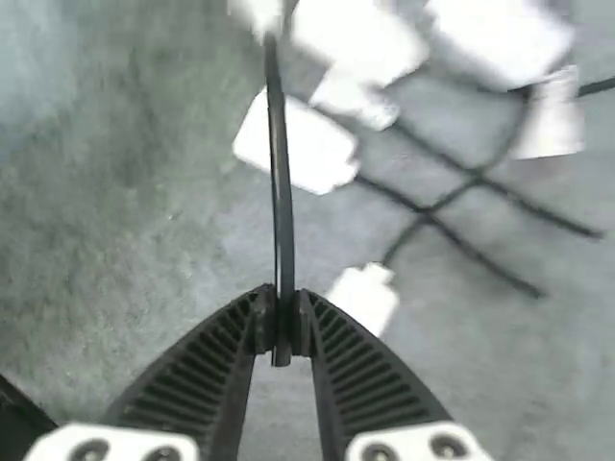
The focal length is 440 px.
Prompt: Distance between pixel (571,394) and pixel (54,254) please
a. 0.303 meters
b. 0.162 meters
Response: a

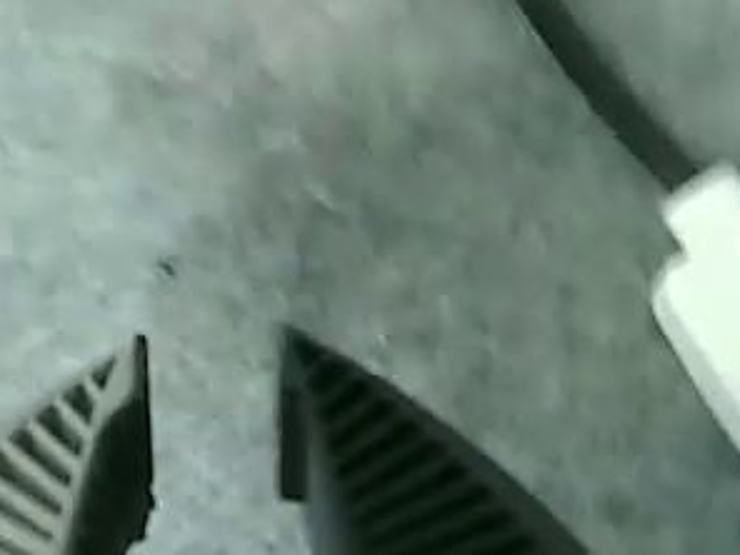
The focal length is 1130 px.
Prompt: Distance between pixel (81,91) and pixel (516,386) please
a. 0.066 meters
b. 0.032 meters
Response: a

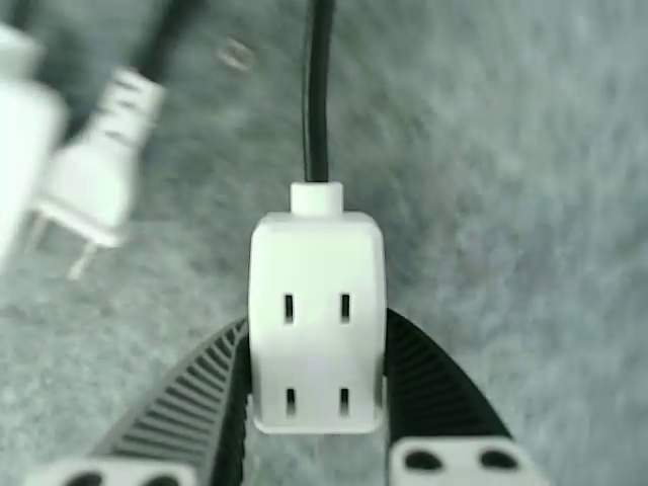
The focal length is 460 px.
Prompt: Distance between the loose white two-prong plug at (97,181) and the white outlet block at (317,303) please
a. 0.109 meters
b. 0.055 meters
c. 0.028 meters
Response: b

